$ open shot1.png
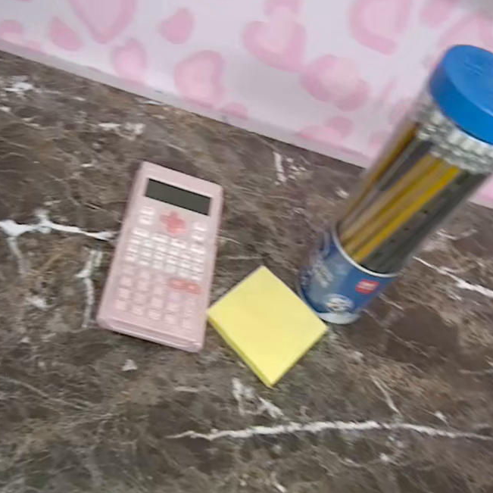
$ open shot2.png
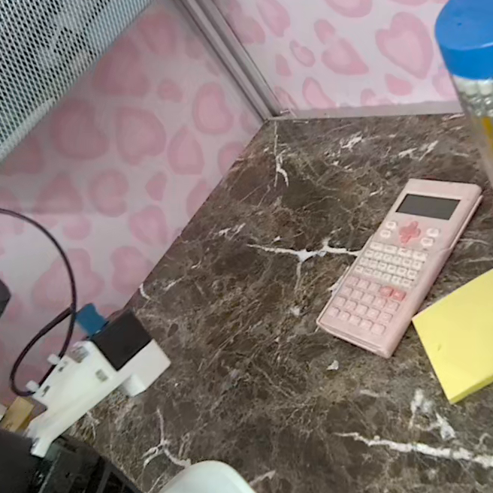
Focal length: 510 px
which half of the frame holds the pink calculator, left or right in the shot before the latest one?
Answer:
left
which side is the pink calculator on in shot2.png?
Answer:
right
